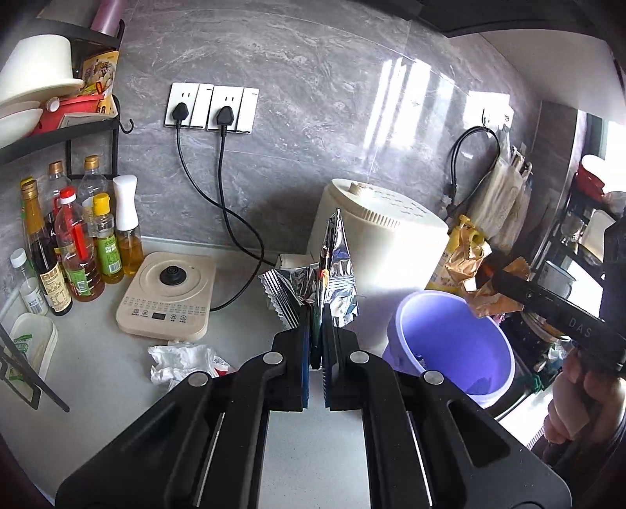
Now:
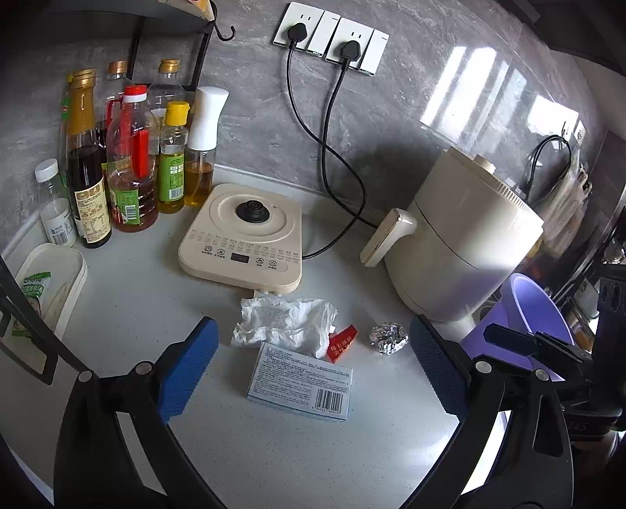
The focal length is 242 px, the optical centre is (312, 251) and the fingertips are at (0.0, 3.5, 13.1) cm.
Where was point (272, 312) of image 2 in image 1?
[171, 356]
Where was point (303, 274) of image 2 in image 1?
[211, 323]
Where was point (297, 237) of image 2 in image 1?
[207, 292]
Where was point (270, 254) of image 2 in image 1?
[182, 310]
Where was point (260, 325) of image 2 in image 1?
[165, 367]
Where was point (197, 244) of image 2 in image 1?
[129, 308]
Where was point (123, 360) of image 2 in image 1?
[86, 396]
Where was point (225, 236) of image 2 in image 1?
[149, 299]
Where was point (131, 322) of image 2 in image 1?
[89, 369]
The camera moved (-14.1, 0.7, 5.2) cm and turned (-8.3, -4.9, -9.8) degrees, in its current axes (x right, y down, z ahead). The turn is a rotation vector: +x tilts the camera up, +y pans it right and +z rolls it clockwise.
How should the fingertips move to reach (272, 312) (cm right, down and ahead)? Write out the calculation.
Same point in image 1: (171, 356)
Lens distortion: too large to triangulate
Estimated depth ~ 23.0 cm
Right of the camera ~ -4.0 cm
Down from the camera ~ 6.0 cm
Offset = (right, down, depth) - fingertips = (-4.0, 6.0, 23.0) - (0.0, 3.5, 13.1) = (-4.0, 2.5, 9.9) cm
Is that point where the fingertips would close? no
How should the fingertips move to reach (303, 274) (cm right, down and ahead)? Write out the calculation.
Same point in image 1: (211, 323)
Lens distortion: too large to triangulate
Estimated depth ~ 36.9 cm
Right of the camera = (x - centre x) * depth / focal length = (303 - 312) * 36.9 / 242 = -1.4 cm
Down from the camera = (y - centre y) * depth / focal length = (274 - 251) * 36.9 / 242 = 3.5 cm
Offset = (right, down, depth) - fingertips = (-1.4, 3.5, 36.9) - (0.0, 3.5, 13.1) = (-1.4, 0.0, 23.8) cm
Is that point where the fingertips would close? no
